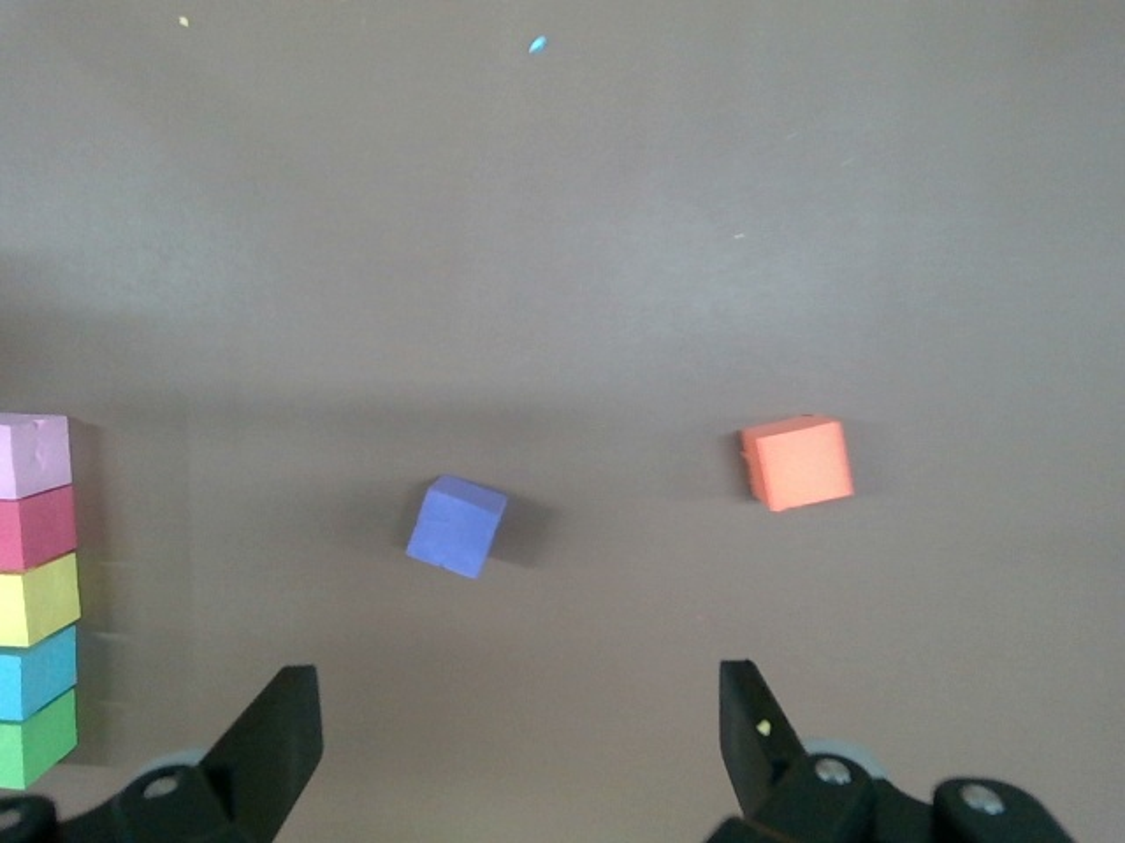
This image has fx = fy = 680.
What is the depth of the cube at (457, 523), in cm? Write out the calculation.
Real size: about 7.2 cm
Opposite edges: (442, 566), (471, 483)
Apparent size = sqrt((471 - 442)^2 + (566 - 483)^2) = 88 px
Depth = focal length * real size / apparent size = 680 * 7.2 / 88 = 55.6 cm
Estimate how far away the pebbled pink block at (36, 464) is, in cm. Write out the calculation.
Real size: about 6.7 cm
Opposite edges: (36, 415), (36, 494)
Apparent size = 494 - 415 = 79 px
Depth = focal length * real size / apparent size = 680 * 6.7 / 79 = 57.7 cm
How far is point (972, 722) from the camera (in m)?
0.601
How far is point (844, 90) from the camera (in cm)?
53.2
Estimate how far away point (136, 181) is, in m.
0.569
